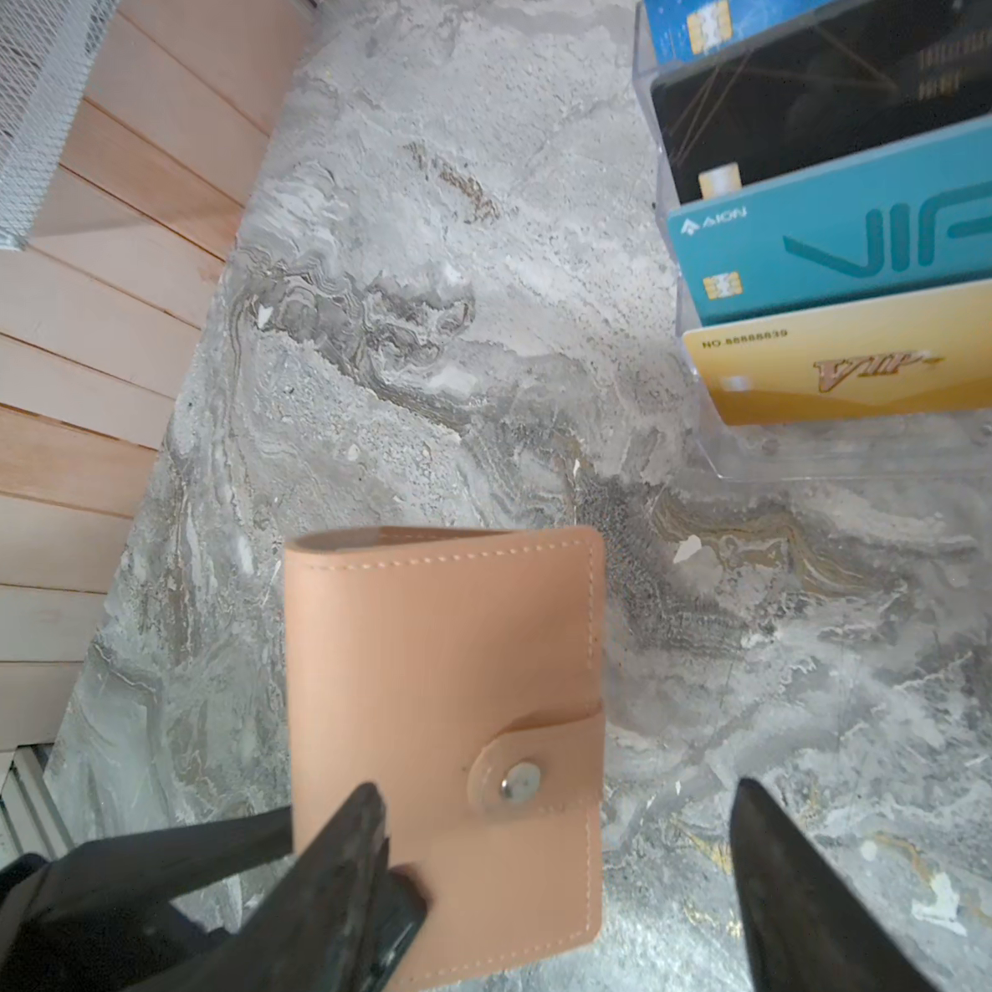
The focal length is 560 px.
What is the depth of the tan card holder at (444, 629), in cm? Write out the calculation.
Real size: about 6.7 cm
Opposite edges: (291, 761), (602, 761)
Size in pixels = 602 - 291 = 311 px
Depth = focal length * real size / size in pixels = 560 * 6.7 / 311 = 12.1 cm
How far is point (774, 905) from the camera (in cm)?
7.9
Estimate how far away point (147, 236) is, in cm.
50.6
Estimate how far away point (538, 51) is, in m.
0.329
